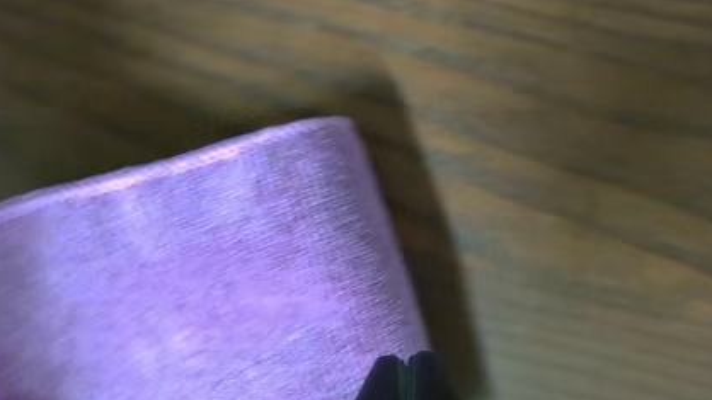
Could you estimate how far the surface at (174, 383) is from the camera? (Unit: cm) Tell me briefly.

Looks like 18.2 cm.

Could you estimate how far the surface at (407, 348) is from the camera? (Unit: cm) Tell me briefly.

Looks like 16.3 cm.

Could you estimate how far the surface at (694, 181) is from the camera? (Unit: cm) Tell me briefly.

Looks like 15.4 cm.

